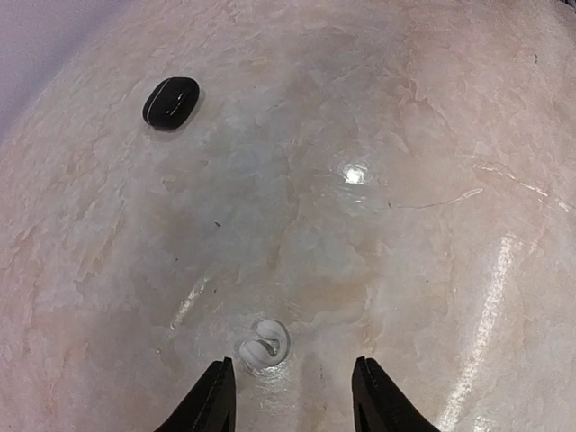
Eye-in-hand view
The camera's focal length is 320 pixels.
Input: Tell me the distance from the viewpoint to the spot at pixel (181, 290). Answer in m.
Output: 0.196
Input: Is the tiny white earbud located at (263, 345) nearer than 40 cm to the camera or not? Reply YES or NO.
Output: YES
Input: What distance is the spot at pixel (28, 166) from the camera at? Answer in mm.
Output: 285
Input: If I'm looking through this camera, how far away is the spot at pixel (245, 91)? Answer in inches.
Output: 10.3
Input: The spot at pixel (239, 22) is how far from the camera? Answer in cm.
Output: 32.0
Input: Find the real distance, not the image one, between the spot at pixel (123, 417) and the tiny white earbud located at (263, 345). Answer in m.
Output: 0.113
